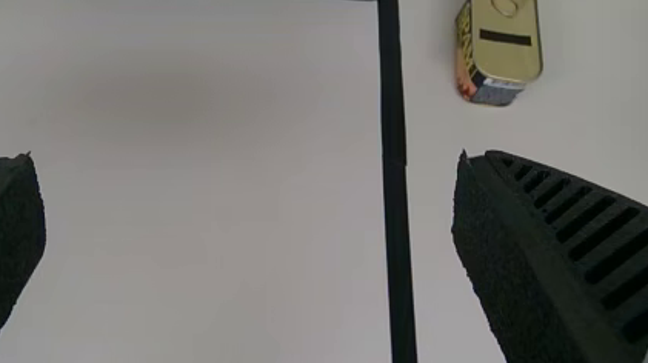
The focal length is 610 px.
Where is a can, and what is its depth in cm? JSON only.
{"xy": [497, 33], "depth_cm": 48.0}
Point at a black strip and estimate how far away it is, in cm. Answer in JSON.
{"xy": [391, 79], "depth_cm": 50.8}
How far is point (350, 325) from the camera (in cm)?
41.9
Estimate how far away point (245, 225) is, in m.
0.444
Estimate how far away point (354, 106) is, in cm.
49.4
